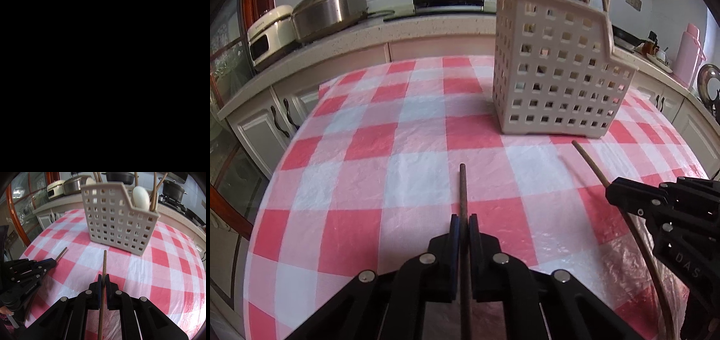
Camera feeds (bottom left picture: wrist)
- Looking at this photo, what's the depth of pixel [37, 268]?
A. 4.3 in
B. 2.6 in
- A.
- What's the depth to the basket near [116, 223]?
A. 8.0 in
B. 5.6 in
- B.
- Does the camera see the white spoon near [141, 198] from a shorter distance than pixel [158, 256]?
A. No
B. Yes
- B.
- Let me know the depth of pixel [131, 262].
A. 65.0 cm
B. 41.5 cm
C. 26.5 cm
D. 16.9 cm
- D.
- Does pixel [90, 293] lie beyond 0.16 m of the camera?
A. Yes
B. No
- B.
